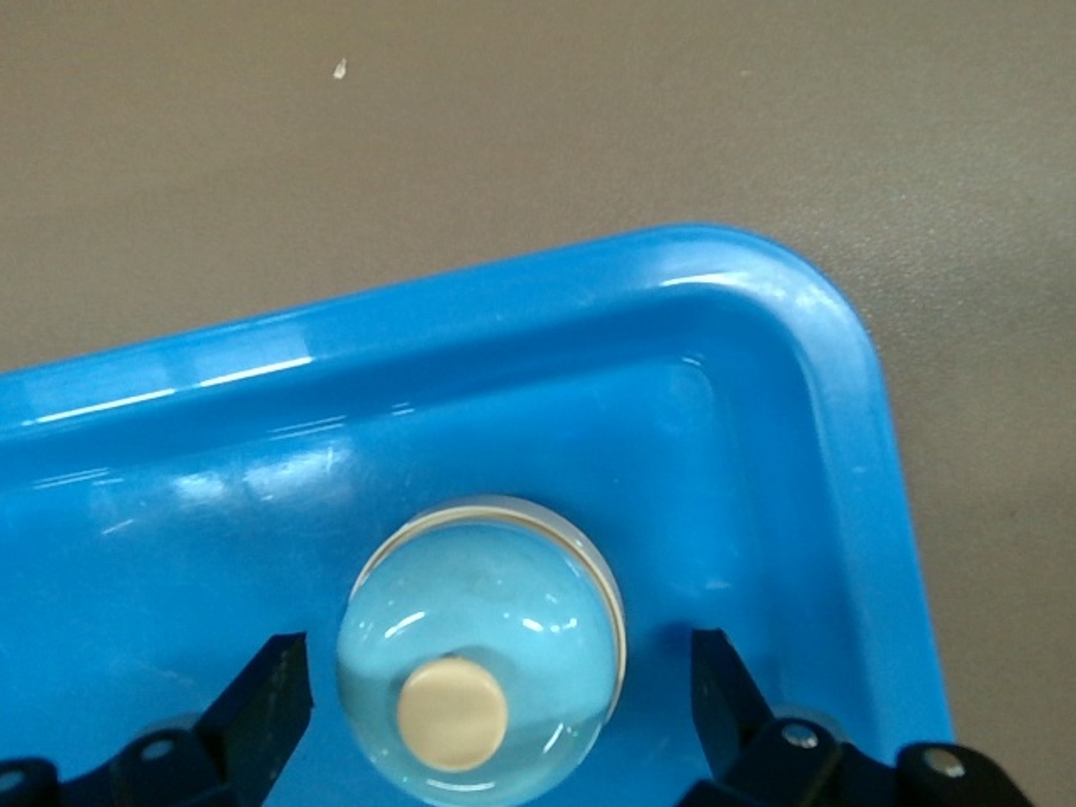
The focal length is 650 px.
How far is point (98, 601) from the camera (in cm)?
16.6
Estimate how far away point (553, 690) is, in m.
0.123
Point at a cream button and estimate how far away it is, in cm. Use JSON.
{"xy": [454, 706], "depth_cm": 11.5}
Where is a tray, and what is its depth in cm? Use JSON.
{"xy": [669, 385], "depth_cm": 15.2}
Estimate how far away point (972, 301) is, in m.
0.149
